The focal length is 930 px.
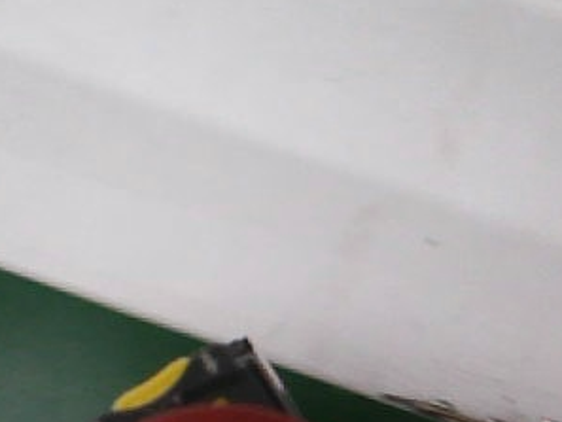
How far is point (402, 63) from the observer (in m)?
0.33

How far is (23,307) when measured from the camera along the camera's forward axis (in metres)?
0.24

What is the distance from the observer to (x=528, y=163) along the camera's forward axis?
1.078 feet

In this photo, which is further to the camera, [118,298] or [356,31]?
[356,31]

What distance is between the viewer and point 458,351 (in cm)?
31.6

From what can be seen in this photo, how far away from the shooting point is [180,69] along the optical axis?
33.0cm

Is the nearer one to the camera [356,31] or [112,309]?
[112,309]

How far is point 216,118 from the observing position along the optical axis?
32.7cm

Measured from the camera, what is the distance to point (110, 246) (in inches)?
12.44

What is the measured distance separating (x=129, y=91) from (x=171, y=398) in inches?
9.10

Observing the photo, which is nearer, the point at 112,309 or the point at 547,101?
the point at 112,309

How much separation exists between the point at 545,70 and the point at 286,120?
91 millimetres

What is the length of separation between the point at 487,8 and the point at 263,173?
0.319ft

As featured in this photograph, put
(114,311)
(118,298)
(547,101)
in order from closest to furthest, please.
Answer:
(114,311) → (118,298) → (547,101)

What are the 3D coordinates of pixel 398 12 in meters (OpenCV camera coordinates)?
(0.041, -0.069, 0.337)

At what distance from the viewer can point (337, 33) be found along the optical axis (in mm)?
335

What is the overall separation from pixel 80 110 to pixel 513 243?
156 millimetres

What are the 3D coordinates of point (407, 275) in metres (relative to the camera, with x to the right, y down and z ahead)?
(0.043, 0.022, 0.320)

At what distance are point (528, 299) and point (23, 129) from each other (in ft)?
0.60

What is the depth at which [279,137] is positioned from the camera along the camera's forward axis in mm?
326

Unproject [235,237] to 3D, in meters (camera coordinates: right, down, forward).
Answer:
(-0.016, 0.009, 0.319)

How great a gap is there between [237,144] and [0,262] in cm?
9.1

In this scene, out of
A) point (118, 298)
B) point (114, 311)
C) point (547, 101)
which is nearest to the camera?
point (114, 311)
